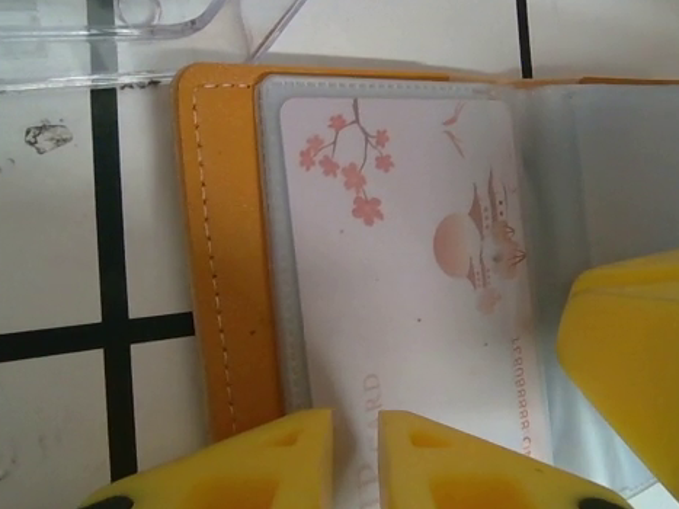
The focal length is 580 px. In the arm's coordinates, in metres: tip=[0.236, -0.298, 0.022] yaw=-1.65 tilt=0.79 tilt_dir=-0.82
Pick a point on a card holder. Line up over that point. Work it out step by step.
Card holder: at (215, 253)
Going straight down, the gripper lands at: (348, 433)
Gap right in the image ≈ -0.022 m
Gap up in the image ≈ 0.029 m
Image right, in the arm's axes = (cos(yaw), sin(yaw)) = (cos(-1.65), sin(-1.65)) = (-0.079, -0.997)
Image up, in the arm's axes = (-sin(yaw), cos(yaw)) = (0.997, -0.079)
Move = gap right * image right + gap up * image up = -0.022 * (-0.079, -0.997) + 0.029 * (0.997, -0.079) = (0.031, 0.020) m
Goal = tip + move = (0.236, -0.298) + (0.031, 0.020) = (0.267, -0.278) m
Distance to move = sqrt(0.031^2 + 0.020^2) = 0.037 m
Already lined up (within 0.02 m)? 0.037 >= 0.02, so no
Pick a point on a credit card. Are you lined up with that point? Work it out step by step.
Credit card: at (423, 253)
Going straight down, the gripper lands at: (348, 433)
Gap right in the image ≈ 0.016 m
Gap up in the image ≈ 0.030 m
Image right, in the arm's axes = (cos(yaw), sin(yaw)) = (cos(-1.65), sin(-1.65)) = (-0.079, -0.997)
Image up, in the arm's axes = (-sin(yaw), cos(yaw)) = (0.997, -0.079)
Move = gap right * image right + gap up * image up = 0.016 * (-0.079, -0.997) + 0.030 * (0.997, -0.079) = (0.029, -0.018) m
Goal = tip + move = (0.236, -0.298) + (0.029, -0.018) = (0.265, -0.316) m
Distance to move = sqrt(0.029^2 + (-0.018)^2) = 0.034 m
Lined up (within 0.02 m)? 0.034 >= 0.02, so no
